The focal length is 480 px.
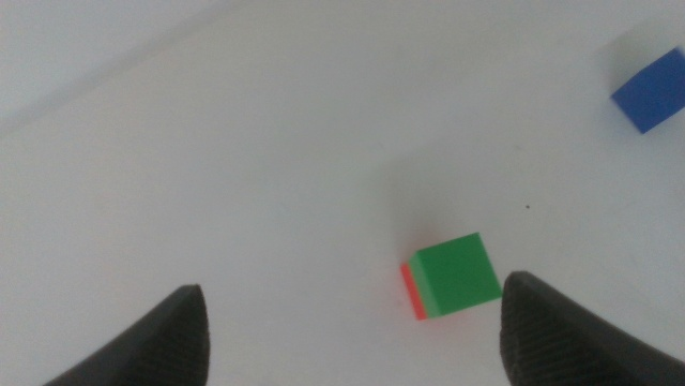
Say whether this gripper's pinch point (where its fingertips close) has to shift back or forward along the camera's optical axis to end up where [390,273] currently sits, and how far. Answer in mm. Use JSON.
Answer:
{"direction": "forward", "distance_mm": 327}

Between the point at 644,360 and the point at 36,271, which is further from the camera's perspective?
the point at 36,271

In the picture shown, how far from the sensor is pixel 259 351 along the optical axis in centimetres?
43.1

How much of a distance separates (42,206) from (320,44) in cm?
32.5

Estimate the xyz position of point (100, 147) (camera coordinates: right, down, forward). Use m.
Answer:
(-0.251, -0.048, 0.493)

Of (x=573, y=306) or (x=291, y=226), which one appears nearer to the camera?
(x=573, y=306)

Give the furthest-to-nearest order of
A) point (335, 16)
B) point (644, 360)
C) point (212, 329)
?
point (335, 16) > point (212, 329) > point (644, 360)

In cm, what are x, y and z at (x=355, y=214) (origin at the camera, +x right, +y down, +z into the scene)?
(0.8, 1.9, 46.6)

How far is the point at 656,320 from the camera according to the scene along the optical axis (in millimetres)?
430

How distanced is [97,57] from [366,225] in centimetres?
32.1

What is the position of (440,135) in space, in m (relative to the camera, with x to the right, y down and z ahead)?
(0.094, -0.061, 0.492)

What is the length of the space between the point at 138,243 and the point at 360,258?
0.691ft

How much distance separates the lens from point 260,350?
43.1cm

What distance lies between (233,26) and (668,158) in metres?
0.469

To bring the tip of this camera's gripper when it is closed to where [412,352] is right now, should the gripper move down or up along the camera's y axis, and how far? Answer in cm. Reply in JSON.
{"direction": "down", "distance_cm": 10.8}

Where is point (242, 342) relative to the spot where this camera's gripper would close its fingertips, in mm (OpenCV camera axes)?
(-98, 103, 314)

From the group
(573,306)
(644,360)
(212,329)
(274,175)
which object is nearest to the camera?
(644,360)

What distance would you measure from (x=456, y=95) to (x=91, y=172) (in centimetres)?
37.8

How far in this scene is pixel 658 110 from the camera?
1.511ft

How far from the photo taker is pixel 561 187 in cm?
47.1

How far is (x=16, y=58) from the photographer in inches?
17.43

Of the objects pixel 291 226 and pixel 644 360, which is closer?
pixel 644 360

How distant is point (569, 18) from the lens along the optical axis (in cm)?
53.3

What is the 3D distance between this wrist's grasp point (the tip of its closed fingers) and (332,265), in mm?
334

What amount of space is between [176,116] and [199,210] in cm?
10.7

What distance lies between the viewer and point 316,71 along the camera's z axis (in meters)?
0.517

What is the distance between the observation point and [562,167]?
47.8 centimetres
